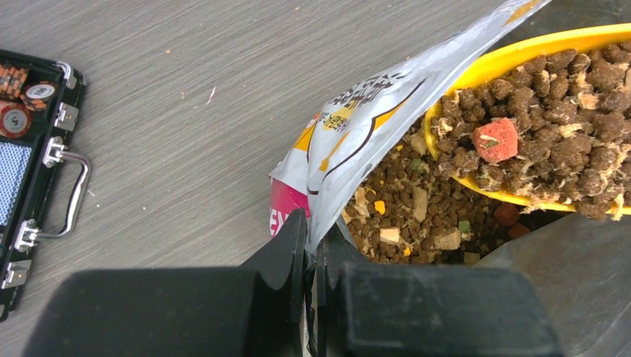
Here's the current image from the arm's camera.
Is the gap between the camera and point (155, 97) smaller than 70 cm?

yes

Measure point (364, 132) to point (190, 180), straight line. [cm]

The segment joining point (364, 132) and point (190, 180) has a length of 31.7 cm.

If I'm looking through this camera, how far away is point (86, 156), in cm?

From the look of it, point (86, 156) is 39.0 cm from the camera.

What's farther from the viewpoint: point (383, 55) or point (364, 132)?

For point (383, 55) versus point (364, 132), the deeper object is point (383, 55).

Judging from the image, how far is point (383, 55) from point (155, 97), in cm?

The actual distance between point (383, 55) and point (155, 97) is close to 29.2 cm.

How far does point (436, 230) lie from the point of view of this shot, in cm?

In this image, the depth of point (436, 230) is roughly 34.6 cm.

is the camera less than 22 cm away from point (59, 75)

no

